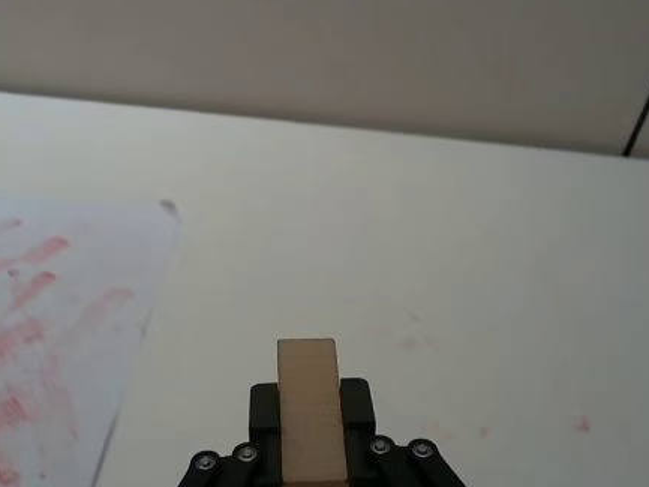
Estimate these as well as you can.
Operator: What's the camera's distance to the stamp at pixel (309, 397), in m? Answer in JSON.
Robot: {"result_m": 0.158}
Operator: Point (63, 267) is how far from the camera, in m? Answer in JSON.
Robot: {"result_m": 0.305}
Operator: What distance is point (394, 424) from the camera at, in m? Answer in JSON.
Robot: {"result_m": 0.258}
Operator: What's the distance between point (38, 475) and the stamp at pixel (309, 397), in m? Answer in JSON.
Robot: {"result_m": 0.139}
